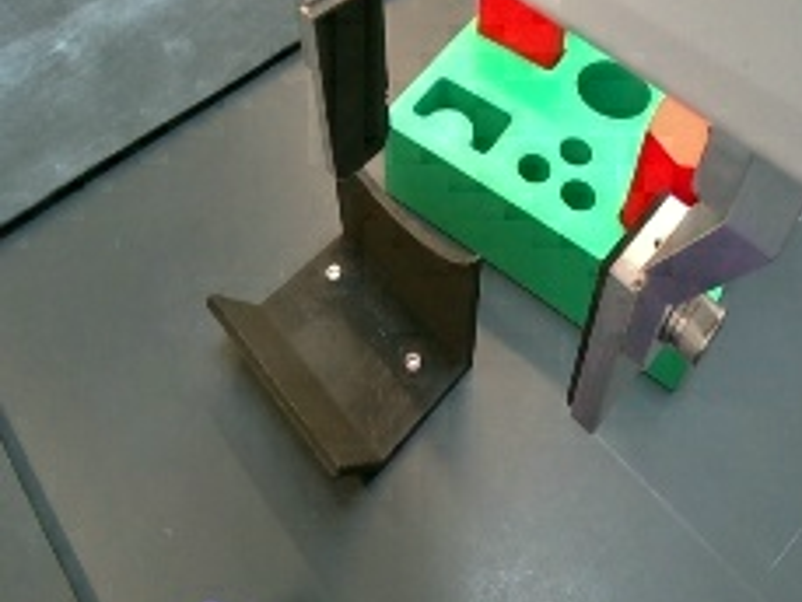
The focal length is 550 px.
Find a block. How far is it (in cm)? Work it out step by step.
Pixel: (506, 19)
Opposite edges: (482, 4), (559, 54)
Span in pixels = sqrt((559 - 482)^2 + (54 - 4)^2) = 92 px
Physical span ≈ 6.3 cm
Depth = focal length * physical span / span in pixels = 550 * 6.3 / 92 = 37.7 cm
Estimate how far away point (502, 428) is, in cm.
32.4
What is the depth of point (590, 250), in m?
0.319
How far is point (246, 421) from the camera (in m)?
0.324
